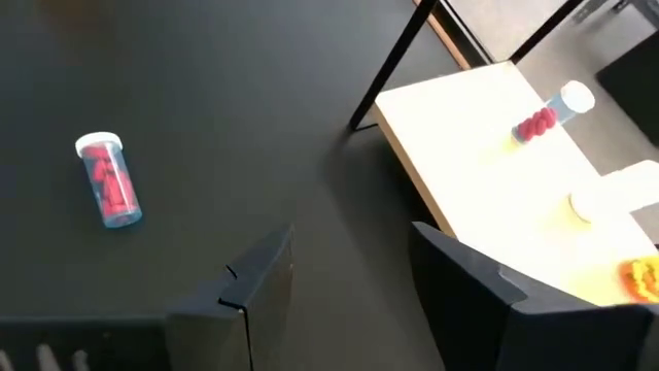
1. Measuring the gap starting at the red-pill bottle at 99,145 and ending at the gripper, which direction would the ruler point, from the camera's view, right or left?
right
2. Does dragging the red-pill bottle at 99,145 leftward take it away from the middle of the image?
yes
3. Would pushing the cap at 578,96 toward the gripper mean moving it leftward in the camera's view?
yes
4. Which half of the photo could you skip when looking for the cap at 578,96, left or right?
left
